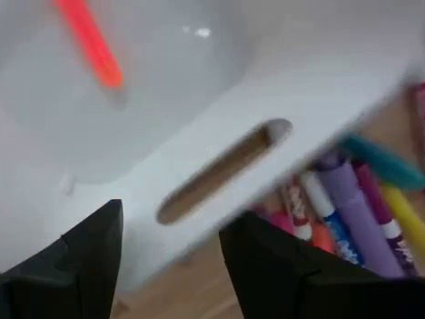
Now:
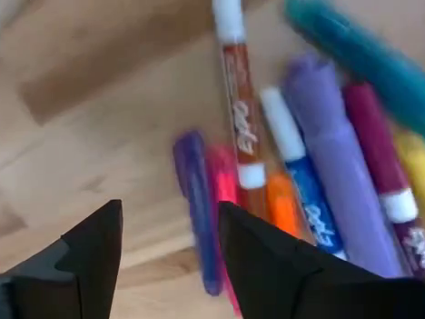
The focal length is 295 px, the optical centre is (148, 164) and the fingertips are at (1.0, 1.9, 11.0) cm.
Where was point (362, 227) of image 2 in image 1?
[374, 247]
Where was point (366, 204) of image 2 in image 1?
[374, 233]
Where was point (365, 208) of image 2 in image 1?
[374, 236]
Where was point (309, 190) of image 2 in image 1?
[339, 231]
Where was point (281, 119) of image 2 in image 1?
[318, 192]
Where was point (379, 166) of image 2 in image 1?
[376, 209]
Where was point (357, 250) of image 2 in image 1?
[372, 262]
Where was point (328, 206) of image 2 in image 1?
[352, 239]
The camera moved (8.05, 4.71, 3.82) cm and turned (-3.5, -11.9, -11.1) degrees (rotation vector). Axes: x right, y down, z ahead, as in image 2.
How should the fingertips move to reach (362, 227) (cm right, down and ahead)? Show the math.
Same point in image 1: (374, 247)
Lens distortion: small
Without the rotation = (374, 247) rotated by (3.5, 11.9, 11.1) degrees = (459, 299)
Shift in x = 459 - 362 = 97 px
Pixels from centre = 459 - 148 = 311 px
Depth = (focal length * move right - pixels from centre * move ahead) / shift = (295 * 8.05 - 311 * 3.82) / 97 = (2374.75 - 1188.02) / 97 = 1186.73 / 97 = 12.2 cm
Right of the camera = (x - centre x) * depth / focal length = (362 - 148) * 12.2 / 295 = 8.9 cm
Down from the camera = (y - centre y) * depth / focal length = (227 - 164) * 12.2 / 295 = 2.6 cm
From the fingertips = (right, down, depth) - fingertips = (8.9, 2.6, 12.2) - (1.0, 1.9, 11.0) = (7.9, 0.7, 1.2) cm
Between the fingers? no
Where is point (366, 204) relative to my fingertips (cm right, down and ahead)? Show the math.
Same point in image 1: (374, 233)
Lens distortion: small
Without the rotation = (374, 233) rotated by (3.5, 11.9, 11.1) degrees = (464, 283)
Shift in x = 464 - 366 = 98 px
Pixels from centre = 464 - 148 = 316 px
Depth = (focal length * move right - pixels from centre * move ahead) / shift = (295 * 8.05 - 316 * 3.82) / 98 = (2374.75 - 1207.12) / 98 = 1167.63 / 98 = 11.9 cm
Right of the camera ~ 9.0 cm
Down from the camera ~ 1.6 cm
From the fingertips = (right, down, depth) - fingertips = (9.0, 1.6, 11.9) - (1.0, 1.9, 11.0) = (8.0, -0.3, 0.9) cm
Between the fingers? no
